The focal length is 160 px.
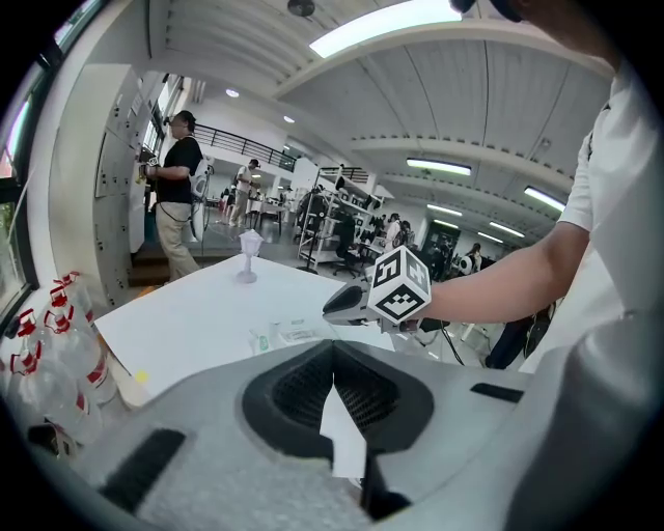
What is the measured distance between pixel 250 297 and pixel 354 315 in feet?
1.183

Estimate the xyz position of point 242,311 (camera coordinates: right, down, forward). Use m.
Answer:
(-0.246, 0.131, 0.388)

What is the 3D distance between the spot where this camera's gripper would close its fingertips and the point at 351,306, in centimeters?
17.6

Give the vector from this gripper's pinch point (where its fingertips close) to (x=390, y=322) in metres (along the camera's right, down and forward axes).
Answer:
(0.083, 0.037, 0.118)

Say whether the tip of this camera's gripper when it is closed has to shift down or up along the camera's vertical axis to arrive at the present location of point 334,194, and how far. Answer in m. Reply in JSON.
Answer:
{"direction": "up", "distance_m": 1.393}

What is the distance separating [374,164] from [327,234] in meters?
2.565

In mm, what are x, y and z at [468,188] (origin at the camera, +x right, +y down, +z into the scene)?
(3524, -1967, 3059)

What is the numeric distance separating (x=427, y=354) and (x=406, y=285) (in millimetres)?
1981

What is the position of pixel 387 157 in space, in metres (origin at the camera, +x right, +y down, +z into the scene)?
(1.315, -2.541, 3.183)

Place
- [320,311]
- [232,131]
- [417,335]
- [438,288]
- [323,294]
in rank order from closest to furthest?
[438,288], [320,311], [323,294], [417,335], [232,131]

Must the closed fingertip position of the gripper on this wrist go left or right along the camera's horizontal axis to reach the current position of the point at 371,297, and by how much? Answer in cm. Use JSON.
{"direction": "right", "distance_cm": 4.8}

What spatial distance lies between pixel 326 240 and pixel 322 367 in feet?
10.807

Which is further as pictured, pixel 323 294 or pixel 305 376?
pixel 323 294

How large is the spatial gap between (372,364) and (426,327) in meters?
1.443

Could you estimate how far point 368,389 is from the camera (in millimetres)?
67

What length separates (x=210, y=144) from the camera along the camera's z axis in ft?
14.047

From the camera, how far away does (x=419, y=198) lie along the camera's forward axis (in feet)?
15.575

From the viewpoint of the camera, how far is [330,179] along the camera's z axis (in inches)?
120.18

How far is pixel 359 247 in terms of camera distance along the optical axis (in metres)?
3.448

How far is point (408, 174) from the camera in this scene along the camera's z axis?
3.810 meters

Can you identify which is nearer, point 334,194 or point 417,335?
point 417,335

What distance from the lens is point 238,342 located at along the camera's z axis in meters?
0.291

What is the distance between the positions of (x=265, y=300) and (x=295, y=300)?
10.2 cm

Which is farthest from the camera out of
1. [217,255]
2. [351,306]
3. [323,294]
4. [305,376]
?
[217,255]

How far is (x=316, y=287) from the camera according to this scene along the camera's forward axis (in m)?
0.666

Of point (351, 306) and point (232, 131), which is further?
point (232, 131)

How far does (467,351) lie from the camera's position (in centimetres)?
168.7
